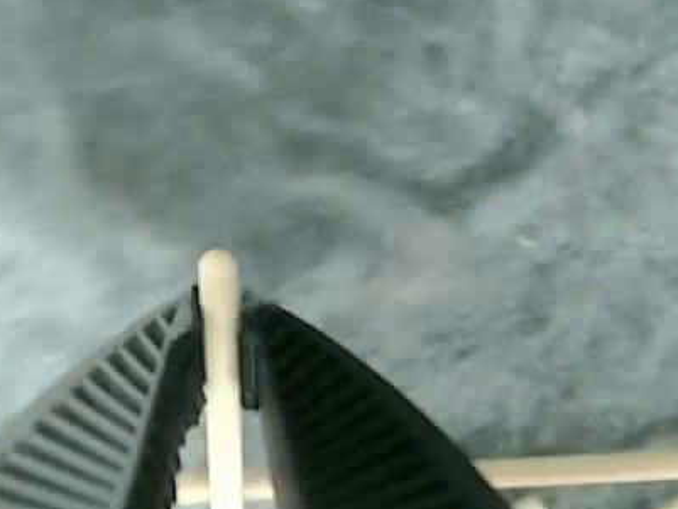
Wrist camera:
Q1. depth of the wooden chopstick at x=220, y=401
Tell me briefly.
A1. That's 0.129 m.

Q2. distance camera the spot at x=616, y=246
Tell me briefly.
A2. 0.127 m from the camera.

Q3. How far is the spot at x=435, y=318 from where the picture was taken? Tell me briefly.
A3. Depth: 0.132 m.

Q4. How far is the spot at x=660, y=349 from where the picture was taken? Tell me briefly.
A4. It's 0.142 m away.

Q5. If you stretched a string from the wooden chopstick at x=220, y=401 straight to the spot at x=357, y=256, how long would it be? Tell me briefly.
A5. That's roughly 0.034 m.

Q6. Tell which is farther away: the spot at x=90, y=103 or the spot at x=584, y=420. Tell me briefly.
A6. The spot at x=584, y=420 is further away.

